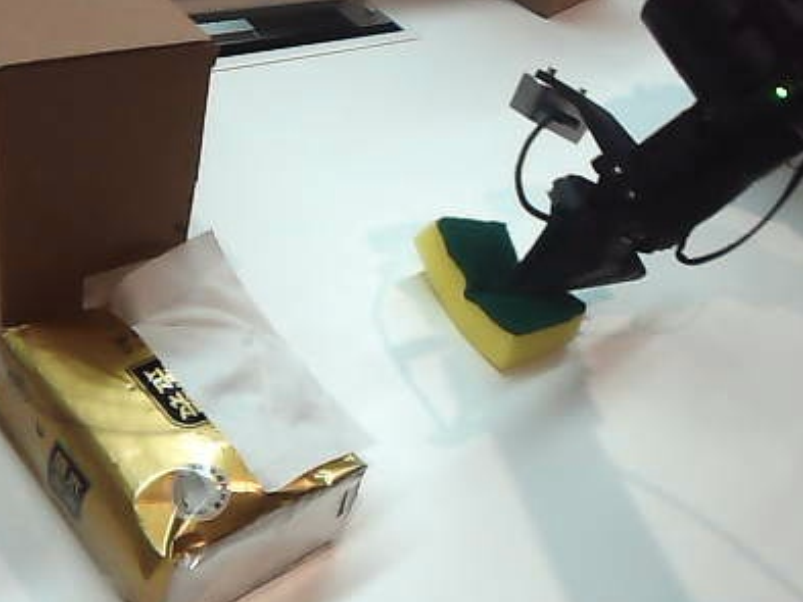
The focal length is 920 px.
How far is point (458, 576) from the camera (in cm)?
43.9
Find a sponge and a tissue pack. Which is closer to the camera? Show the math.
Sponge: pixel (470, 260), depth ~ 57.8 cm
Tissue pack: pixel (178, 525), depth ~ 34.5 cm
Depths: 34.5 < 57.8
Answer: tissue pack
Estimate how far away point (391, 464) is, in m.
0.477
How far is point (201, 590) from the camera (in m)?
0.362
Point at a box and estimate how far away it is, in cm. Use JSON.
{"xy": [3, 88], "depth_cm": 31.8}
